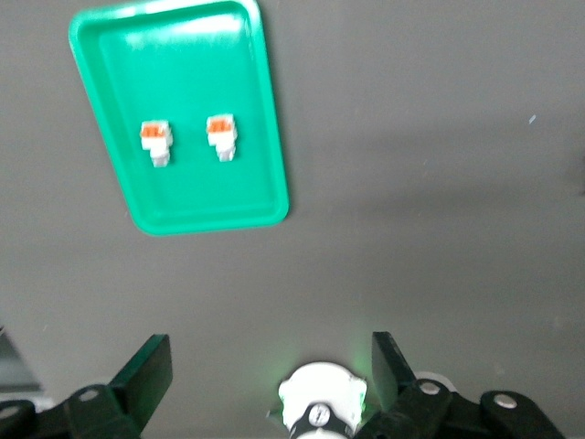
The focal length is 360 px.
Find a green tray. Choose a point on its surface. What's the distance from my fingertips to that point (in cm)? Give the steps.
Where the fingertips would meet: at (273, 357), depth ~ 16.4 cm
Green tray: at (181, 63), depth ~ 50.6 cm
Ahead = object depth - fingertip depth = 50.6 - 16.4 = 34.2 cm
Right of the fingertips ~ -15.3 cm
Down from the fingertips ~ -29.2 cm
Straight-line distance = sqrt(ahead**2 + right**2 + down**2) = sqrt(34.2**2 + (-15.3)**2 + (-29.2)**2) = 47.5 cm
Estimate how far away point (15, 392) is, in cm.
86.1
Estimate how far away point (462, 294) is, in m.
0.644
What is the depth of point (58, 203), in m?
0.621
